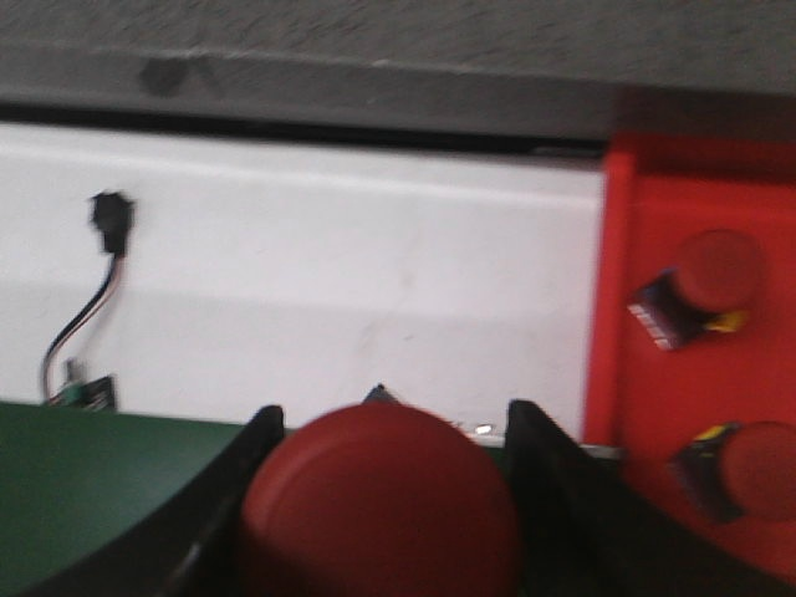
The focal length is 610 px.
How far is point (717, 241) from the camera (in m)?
0.268
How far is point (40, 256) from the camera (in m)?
0.394
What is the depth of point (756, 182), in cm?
35.1
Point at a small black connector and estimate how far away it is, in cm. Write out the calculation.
Position in the image: (112, 217)
Edges: (112, 193), (112, 254)
Span in pixels = 254 - 193 = 61 px
Actual span ≈ 3.8 cm
Depth = focal length · actual span / span in pixels = 610 · 3.8 / 61 = 38.0 cm
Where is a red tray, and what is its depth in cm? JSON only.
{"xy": [680, 187], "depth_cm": 35.6}
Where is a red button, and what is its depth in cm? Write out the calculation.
Position in the image: (719, 261)
Edges: (718, 230), (718, 312)
Span in pixels = 312 - 230 = 82 px
Actual span ≈ 3.6 cm
Depth = focal length · actual span / span in pixels = 610 · 3.6 / 82 = 26.8 cm
